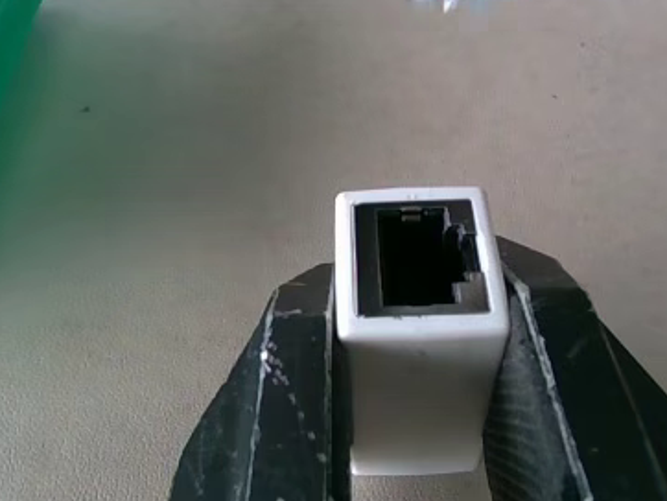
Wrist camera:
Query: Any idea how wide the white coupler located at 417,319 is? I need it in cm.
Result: About 1.8 cm across.
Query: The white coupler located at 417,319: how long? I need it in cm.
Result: 3.7 cm end to end.
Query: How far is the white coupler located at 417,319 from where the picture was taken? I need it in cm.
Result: Estimated at 7.6 cm.
